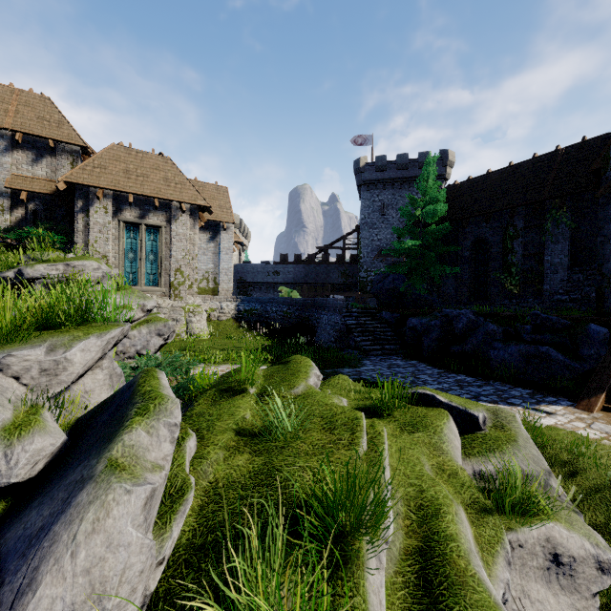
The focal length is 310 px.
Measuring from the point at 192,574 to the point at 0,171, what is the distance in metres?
22.0

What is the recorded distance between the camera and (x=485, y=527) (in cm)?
356

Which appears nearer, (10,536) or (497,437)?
(10,536)

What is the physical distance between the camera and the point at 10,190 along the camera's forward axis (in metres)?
16.2

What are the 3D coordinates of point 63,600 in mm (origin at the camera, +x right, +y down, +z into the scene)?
(-1464, 1782, 1849)

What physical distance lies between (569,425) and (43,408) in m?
9.15

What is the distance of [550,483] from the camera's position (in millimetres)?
4633

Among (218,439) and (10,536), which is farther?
(218,439)

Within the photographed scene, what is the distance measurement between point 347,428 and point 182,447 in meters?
2.08

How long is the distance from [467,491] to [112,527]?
399 centimetres

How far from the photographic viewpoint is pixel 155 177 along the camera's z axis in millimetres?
17453

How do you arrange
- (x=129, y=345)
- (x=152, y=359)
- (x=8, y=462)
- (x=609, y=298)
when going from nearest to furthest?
1. (x=8, y=462)
2. (x=152, y=359)
3. (x=129, y=345)
4. (x=609, y=298)

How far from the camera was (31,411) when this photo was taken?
139 inches

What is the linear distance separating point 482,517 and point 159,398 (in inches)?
156

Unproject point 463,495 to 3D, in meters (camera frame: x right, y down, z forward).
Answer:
(2.01, 2.43, 3.89)

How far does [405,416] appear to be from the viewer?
539 centimetres

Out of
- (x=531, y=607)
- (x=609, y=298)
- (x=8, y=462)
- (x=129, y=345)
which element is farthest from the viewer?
(x=609, y=298)

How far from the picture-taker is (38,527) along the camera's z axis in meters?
2.27

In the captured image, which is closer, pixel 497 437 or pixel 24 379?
pixel 24 379

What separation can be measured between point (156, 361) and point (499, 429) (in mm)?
6866

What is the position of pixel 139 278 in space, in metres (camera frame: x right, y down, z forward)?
(-9.15, -1.50, 16.88)

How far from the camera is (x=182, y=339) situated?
16.4 m

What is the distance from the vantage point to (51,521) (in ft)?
7.26
